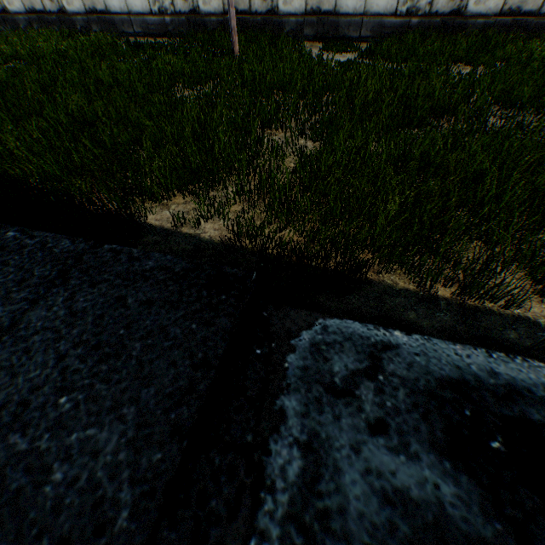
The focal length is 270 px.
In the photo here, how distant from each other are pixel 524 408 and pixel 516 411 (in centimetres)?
9

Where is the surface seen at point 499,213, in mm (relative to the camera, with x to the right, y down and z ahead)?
(2928, -764, 3516)

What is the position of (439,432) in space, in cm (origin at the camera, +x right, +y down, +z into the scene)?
(122, 117, 199)

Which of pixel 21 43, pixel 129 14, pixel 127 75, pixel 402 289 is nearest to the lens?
pixel 402 289

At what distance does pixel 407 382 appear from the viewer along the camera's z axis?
2.30m

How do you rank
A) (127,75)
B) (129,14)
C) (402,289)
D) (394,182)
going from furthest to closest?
1. (129,14)
2. (127,75)
3. (394,182)
4. (402,289)

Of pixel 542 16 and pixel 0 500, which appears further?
pixel 542 16

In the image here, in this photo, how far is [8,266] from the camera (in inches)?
110

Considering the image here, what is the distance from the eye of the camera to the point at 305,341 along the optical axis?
103 inches

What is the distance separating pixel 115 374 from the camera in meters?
2.04

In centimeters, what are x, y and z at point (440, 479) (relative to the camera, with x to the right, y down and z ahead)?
(109, 134, 176)

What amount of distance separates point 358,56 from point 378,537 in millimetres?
12581

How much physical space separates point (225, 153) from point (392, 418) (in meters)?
4.65

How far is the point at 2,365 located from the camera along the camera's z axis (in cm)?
211

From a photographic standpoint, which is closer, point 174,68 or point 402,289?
point 402,289

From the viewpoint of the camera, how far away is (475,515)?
1.62 m

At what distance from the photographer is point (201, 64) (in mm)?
8930

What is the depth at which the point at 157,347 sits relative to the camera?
85.4 inches

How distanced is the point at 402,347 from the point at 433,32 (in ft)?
44.3

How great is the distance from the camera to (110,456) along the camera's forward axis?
1.71 metres

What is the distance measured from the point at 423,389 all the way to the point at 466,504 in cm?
75

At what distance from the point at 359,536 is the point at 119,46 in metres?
15.3

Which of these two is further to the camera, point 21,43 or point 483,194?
point 21,43
